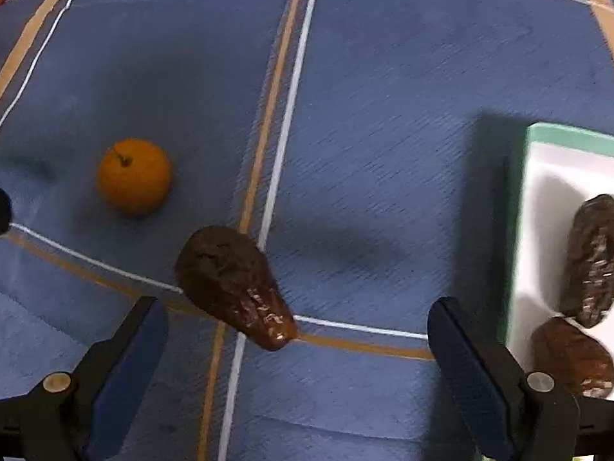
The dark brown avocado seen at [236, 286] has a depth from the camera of 141 mm.
